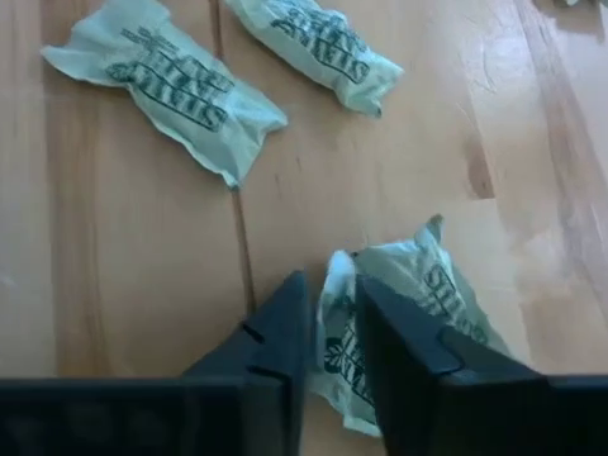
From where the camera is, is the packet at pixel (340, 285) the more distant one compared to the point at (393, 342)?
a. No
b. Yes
b.

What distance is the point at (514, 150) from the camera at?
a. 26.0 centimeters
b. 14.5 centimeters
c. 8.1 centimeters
b.

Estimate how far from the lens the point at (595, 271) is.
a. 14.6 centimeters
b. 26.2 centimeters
a.

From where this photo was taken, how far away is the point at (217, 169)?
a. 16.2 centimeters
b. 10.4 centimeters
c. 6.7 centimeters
b.

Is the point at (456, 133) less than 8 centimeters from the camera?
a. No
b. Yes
a.

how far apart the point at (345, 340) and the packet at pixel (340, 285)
1.4 centimeters

